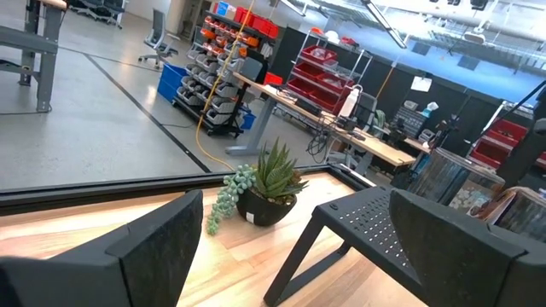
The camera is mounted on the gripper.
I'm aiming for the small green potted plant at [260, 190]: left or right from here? Left.
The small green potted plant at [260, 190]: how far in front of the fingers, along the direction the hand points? Approximately 276mm.
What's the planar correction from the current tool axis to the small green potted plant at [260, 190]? Left: 33mm, down: 135mm.
